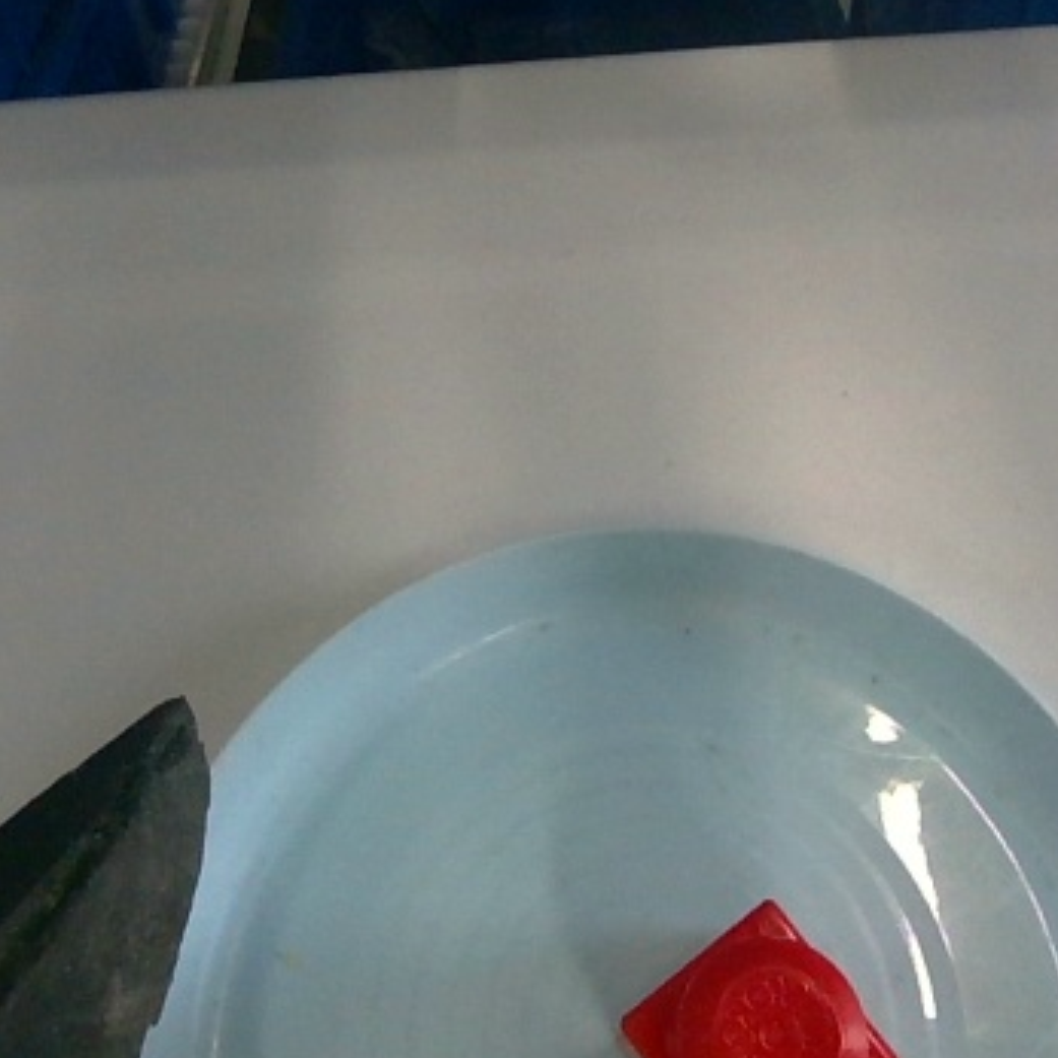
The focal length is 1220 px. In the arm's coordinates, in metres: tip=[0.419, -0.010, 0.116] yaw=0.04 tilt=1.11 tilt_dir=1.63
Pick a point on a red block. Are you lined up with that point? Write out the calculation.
Red block: at (763, 1038)
Spot straight below the gripper: (685, 976)
Error right in the picture ≈ 0.010 m
Error up in the picture ≈ -0.008 m
Picture right, in the arm's axes = (cos(yaw), sin(yaw)) = (cos(0.04), sin(0.04)) = (0.999, 0.040)
Picture up, in the arm's axes = (-sin(yaw), cos(yaw)) = (-0.040, 0.999)
Move = error right · picture right + error up · picture up = 0.010 · (0.999, 0.040) + (-0.008) · (-0.040, 0.999) = (0.010, -0.008) m
Goal = tip + move = (0.419, -0.010) + (0.010, -0.008) = (0.429, -0.018) m
Distance to move = √(0.010² + (-0.008)²) = 0.013 m
Lined up (within 0.02 m)? 0.013 < 0.02, so yes
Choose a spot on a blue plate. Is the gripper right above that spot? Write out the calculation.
Blue plate: at (400, 940)
Spot straight below the gripper: (685, 976)
Error right in the picture ≈ -0.050 m
Error up in the picture ≈ 0.014 m
Picture right, in the arm's axes = (cos(yaw), sin(yaw)) = (cos(0.04), sin(0.04)) = (0.999, 0.040)
Picture up, in the arm's axes = (-sin(yaw), cos(yaw)) = (-0.040, 0.999)
Move = error right · picture right + error up · picture up = -0.050 · (0.999, 0.040) + 0.014 · (-0.040, 0.999) = (-0.051, 0.012) m
Goal = tip + move = (0.419, -0.010) + (-0.051, 0.012) = (0.368, 0.002) m
Distance to move = √((-0.051)² + 0.012²) = 0.052 m
Lined up (within 0.02 m)? 0.052 ≥ 0.02, so no
